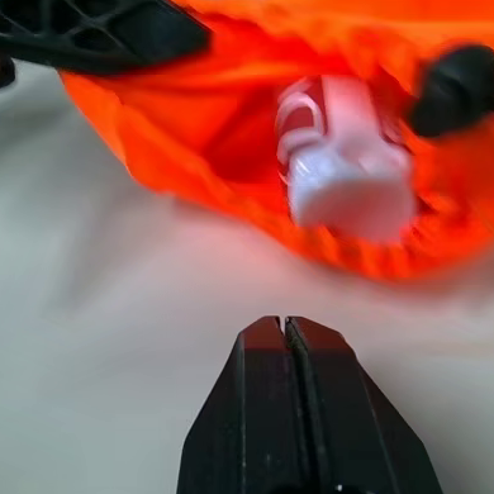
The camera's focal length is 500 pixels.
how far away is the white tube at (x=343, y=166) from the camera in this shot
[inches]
4.5 in
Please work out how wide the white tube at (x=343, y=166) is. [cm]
3.1 cm
